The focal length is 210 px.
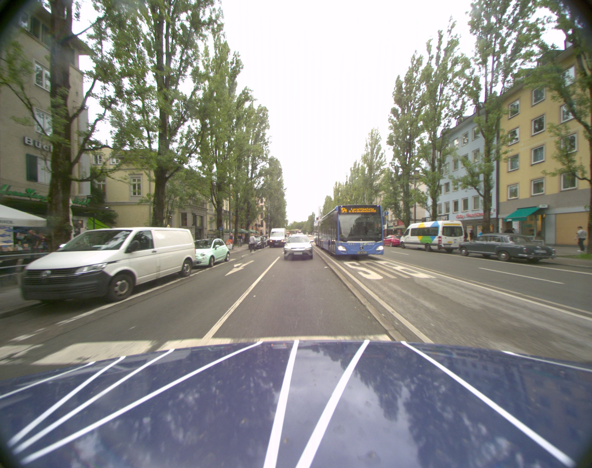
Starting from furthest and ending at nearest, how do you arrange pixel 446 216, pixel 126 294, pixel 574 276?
pixel 446 216 → pixel 574 276 → pixel 126 294

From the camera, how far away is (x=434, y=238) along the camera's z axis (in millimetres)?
16688

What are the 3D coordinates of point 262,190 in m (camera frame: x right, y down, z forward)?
(-6.07, -8.23, 36.94)

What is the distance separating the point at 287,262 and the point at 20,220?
443 inches

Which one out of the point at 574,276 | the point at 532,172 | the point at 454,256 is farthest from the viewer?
the point at 532,172

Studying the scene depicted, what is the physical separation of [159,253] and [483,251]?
652 inches

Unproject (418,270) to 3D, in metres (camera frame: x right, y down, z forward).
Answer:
(4.84, 1.37, 8.28)

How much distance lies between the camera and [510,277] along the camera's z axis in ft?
25.2

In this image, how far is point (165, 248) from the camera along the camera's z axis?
7.10 meters

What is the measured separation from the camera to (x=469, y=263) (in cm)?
1122

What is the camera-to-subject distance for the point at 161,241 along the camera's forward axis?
6982mm

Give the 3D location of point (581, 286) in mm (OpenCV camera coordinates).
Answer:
(8648, 1521, 6320)

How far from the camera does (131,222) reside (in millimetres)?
24687

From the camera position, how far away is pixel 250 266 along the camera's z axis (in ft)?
37.1

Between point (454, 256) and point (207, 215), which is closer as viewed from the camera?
point (454, 256)

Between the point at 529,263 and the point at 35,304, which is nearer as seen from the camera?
the point at 35,304

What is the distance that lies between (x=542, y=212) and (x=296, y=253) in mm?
23387

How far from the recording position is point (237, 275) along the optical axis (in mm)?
8910

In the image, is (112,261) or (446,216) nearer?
(112,261)

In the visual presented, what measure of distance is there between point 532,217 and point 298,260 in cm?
2563

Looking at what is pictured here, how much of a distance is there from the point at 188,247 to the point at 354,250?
7.84 metres

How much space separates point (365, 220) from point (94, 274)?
10614 mm

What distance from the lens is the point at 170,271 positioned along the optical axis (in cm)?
719
